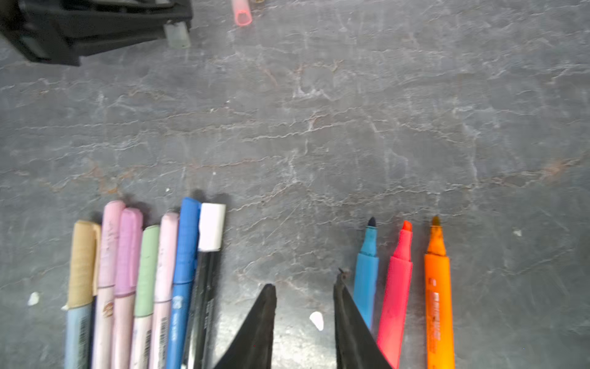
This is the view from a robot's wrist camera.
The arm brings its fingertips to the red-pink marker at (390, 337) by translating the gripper 58 mm to the right, 58 mm down and 16 mm forward.
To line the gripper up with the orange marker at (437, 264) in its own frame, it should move 93 mm to the right and 25 mm down.
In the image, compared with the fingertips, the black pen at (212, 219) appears higher.
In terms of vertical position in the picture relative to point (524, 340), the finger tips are further up.
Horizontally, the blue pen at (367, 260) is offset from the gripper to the right.
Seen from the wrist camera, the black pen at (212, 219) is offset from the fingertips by 66 mm to the left.
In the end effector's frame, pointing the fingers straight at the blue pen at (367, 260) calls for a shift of 46 mm to the right and 24 mm down.
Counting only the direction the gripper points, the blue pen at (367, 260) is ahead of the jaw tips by 44 mm.
